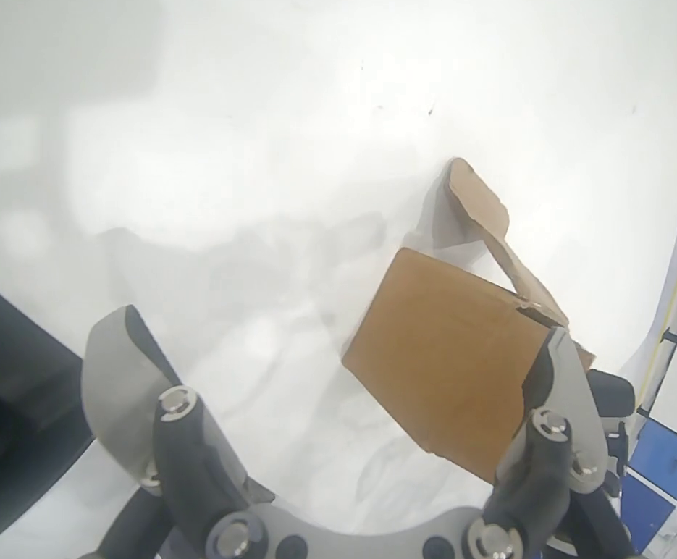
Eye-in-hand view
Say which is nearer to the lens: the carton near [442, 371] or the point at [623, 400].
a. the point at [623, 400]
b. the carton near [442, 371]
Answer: b. the carton near [442, 371]
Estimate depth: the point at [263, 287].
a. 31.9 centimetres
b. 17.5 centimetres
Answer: b. 17.5 centimetres
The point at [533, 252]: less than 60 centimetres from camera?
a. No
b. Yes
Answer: b. Yes
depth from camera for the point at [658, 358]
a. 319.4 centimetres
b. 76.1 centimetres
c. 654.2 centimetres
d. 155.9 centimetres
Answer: a. 319.4 centimetres
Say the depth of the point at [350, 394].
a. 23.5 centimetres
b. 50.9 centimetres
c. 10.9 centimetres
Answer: a. 23.5 centimetres
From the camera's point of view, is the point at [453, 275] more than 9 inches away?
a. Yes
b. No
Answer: b. No
